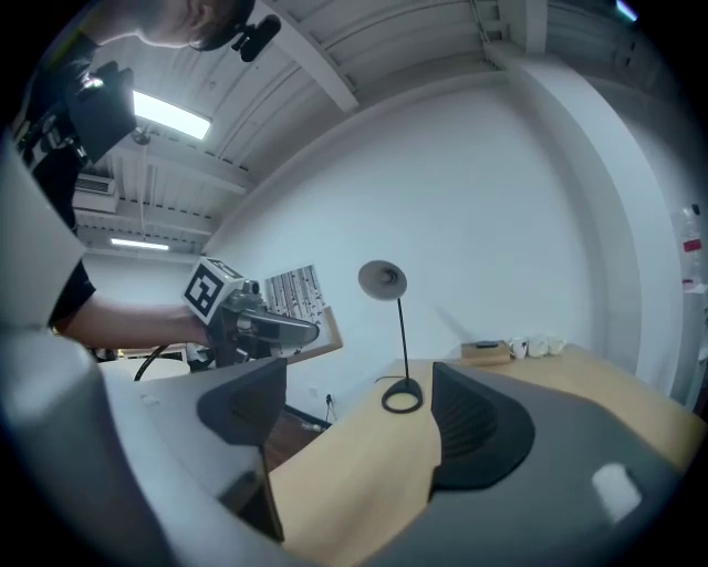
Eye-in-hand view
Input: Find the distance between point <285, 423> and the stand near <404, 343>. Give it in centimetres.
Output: 157.1 centimeters
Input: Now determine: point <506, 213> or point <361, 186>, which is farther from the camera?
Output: Looks like point <361, 186>.
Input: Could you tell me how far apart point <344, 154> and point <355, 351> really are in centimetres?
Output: Roughly 151.8 centimeters.
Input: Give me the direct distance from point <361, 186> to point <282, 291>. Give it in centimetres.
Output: It comes to 109.8 centimeters.
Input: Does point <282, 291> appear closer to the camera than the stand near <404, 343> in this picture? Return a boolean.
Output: True
